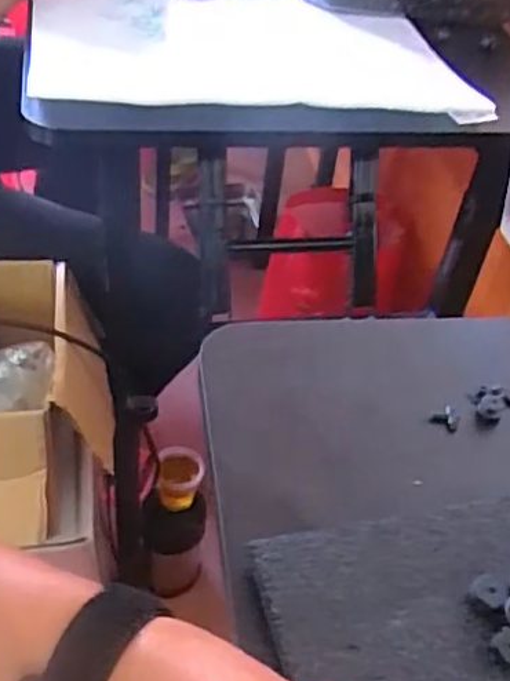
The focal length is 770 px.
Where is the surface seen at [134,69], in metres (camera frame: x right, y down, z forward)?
(-0.110, -0.246, 0.708)

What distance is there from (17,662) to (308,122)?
1.595 ft

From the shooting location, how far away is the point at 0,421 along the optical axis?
57.5cm

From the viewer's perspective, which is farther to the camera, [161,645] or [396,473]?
[396,473]

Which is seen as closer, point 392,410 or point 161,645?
point 161,645

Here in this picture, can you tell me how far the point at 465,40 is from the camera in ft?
2.656

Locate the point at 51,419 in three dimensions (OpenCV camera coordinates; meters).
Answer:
(-0.155, 0.061, 0.586)

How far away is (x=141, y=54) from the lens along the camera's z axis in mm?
692

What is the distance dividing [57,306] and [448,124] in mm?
395

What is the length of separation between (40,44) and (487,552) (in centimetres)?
58.0

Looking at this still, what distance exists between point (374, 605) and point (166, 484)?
2.270 feet

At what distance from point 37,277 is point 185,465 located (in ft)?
1.169

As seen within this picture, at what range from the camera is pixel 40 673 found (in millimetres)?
243

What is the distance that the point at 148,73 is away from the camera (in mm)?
712

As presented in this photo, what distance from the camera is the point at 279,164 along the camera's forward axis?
1759 millimetres

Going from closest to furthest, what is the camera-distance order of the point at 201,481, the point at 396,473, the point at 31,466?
the point at 396,473 → the point at 31,466 → the point at 201,481

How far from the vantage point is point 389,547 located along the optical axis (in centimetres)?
33.3

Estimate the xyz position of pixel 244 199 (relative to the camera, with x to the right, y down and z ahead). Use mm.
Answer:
(-25, -340, 1867)

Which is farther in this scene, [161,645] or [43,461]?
[43,461]

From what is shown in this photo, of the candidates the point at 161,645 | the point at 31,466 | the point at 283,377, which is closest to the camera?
the point at 161,645

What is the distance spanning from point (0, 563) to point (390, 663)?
152 mm

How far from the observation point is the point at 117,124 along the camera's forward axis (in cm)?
59.4

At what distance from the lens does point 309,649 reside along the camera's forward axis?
0.968ft
